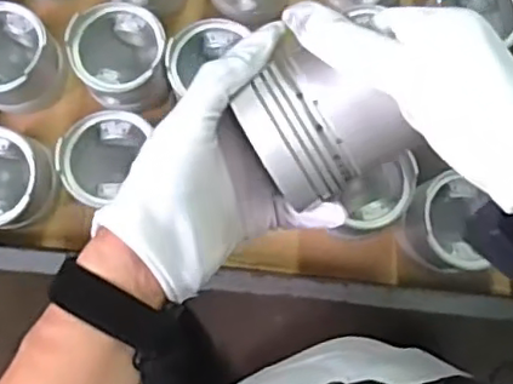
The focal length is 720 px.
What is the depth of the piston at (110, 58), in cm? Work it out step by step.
Endpoints: (117, 2), (117, 109)
Real size ≈ 10.0 cm
Size in pixels = 109 - 2 = 107 px
Depth = focal length * real size / size in pixels = 720 * 10.0 / 107 = 67.3 cm
